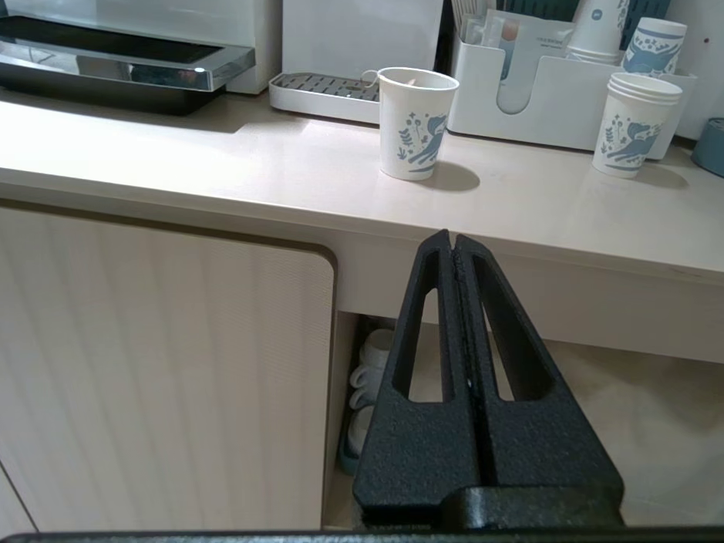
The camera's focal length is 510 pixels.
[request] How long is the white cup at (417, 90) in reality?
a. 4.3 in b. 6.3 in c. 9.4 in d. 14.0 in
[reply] a
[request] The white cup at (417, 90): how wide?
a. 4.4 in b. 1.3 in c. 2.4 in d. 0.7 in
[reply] c
